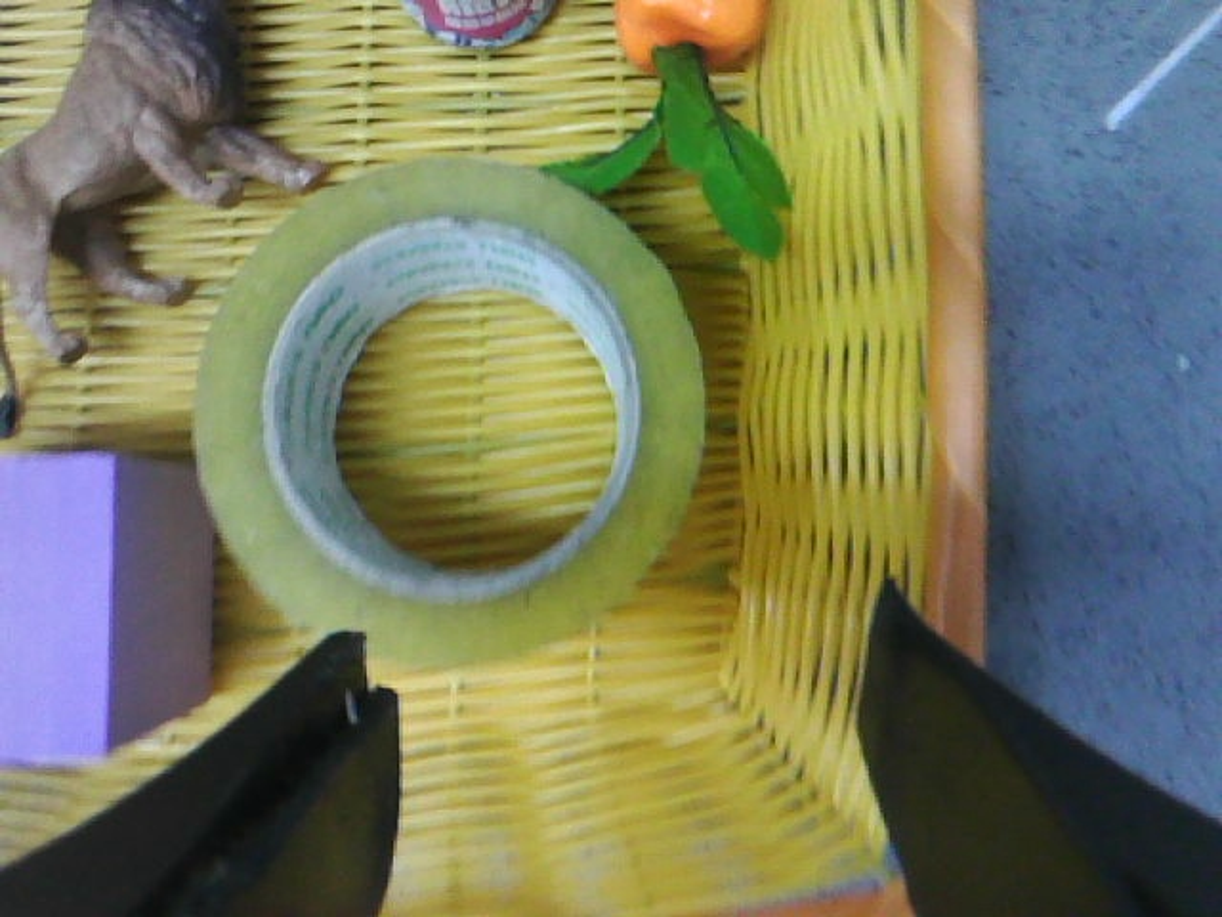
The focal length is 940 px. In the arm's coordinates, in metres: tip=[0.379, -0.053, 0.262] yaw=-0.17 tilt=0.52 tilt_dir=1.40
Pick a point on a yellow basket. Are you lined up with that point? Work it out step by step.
Yellow basket: at (663, 763)
Going straight down, the gripper lands at: (626, 637)
Gap right in the picture ≈ 0.008 m
Gap up in the picture ≈ -0.030 m
Picture right, in the arm's axes = (cos(yaw), sin(yaw)) = (cos(-0.17), sin(-0.17)) = (0.986, -0.169)
Picture up, in the arm's axes = (-sin(yaw), cos(yaw)) = (0.169, 0.986)
Move = gap right × picture right + gap up × picture up = 0.008 × (0.986, -0.169) + (-0.030) × (0.169, 0.986) = (0.003, -0.031) m
Goal = tip + move = (0.379, -0.053) + (0.003, -0.031) = (0.382, -0.084) m
Distance to move = √(0.003² + (-0.031)²) = 0.031 m
Lined up (within 0.02 m)? 0.031 ≥ 0.02, so no
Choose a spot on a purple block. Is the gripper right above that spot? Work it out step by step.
Purple block: at (104, 533)
Going straight down, the gripper lands at: (626, 637)
Gap right in the picture ≈ -0.108 m
Gap up in the picture ≈ 0.026 m
Picture right, in the arm's axes = (cos(yaw), sin(yaw)) = (cos(-0.17), sin(-0.17)) = (0.986, -0.169)
Picture up, in the arm's axes = (-sin(yaw), cos(yaw)) = (0.169, 0.986)
Move = gap right × picture right + gap up × picture up = -0.108 × (0.986, -0.169) + 0.026 × (0.169, 0.986) = (-0.102, 0.044) m
Goal = tip + move = (0.379, -0.053) + (-0.102, 0.044) = (0.277, -0.009) m
Distance to move = √((-0.102)² + 0.044²) = 0.111 m
Lined up (within 0.02 m)? 0.111 ≥ 0.02, so no
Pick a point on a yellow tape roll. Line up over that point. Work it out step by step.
Yellow tape roll: at (388, 239)
Going straight down, the gripper lands at: (626, 637)
Gap right in the picture ≈ -0.052 m
Gap up in the picture ≈ 0.092 m
Picture right, in the arm's axes = (cos(yaw), sin(yaw)) = (cos(-0.17), sin(-0.17)) = (0.986, -0.169)
Picture up, in the arm's axes = (-sin(yaw), cos(yaw)) = (0.169, 0.986)
Move = gap right × picture right + gap up × picture up = -0.052 × (0.986, -0.169) + 0.092 × (0.169, 0.986) = (-0.036, 0.100) m
Goal = tip + move = (0.379, -0.053) + (-0.036, 0.100) = (0.343, 0.047) m
Distance to move = √((-0.036)² + 0.100²) = 0.106 m
Lined up before the move (within 0.02 m)? 0.106 ≥ 0.02, so no
